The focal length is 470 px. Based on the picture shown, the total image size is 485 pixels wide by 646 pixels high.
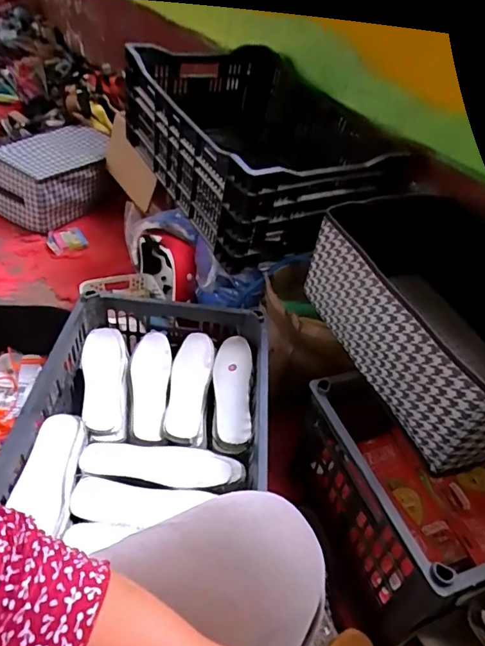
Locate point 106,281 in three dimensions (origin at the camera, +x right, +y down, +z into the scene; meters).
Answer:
(-0.348, -0.107, 1.213)

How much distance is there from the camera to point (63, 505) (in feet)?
2.044

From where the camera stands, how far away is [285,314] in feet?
3.011

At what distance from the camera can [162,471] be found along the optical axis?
0.700 meters

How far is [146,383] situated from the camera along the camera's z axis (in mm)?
828

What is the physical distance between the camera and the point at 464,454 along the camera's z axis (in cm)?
63.8

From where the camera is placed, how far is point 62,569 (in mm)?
295

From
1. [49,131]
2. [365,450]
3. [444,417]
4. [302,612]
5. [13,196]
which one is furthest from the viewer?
[49,131]

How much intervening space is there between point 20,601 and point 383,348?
1.817ft

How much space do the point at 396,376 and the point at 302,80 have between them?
90.2 centimetres

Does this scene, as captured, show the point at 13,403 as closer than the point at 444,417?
No

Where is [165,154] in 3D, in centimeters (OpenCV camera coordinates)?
(-17.3, -37.8, 106.0)

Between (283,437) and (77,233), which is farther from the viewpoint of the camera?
(77,233)

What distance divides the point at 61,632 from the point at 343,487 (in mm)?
548

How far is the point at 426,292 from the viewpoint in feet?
3.226

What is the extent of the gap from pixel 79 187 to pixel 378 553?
51.18 inches

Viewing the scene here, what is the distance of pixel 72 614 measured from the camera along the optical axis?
0.913ft

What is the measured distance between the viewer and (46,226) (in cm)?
152.2

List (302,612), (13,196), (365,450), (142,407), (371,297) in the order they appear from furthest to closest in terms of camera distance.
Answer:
(13,196)
(365,450)
(142,407)
(371,297)
(302,612)

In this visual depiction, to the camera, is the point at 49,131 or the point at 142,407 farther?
the point at 49,131

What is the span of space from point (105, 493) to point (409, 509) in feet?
1.700

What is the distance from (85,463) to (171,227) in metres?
0.656

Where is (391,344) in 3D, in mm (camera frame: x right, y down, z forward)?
(213, 30, 676)
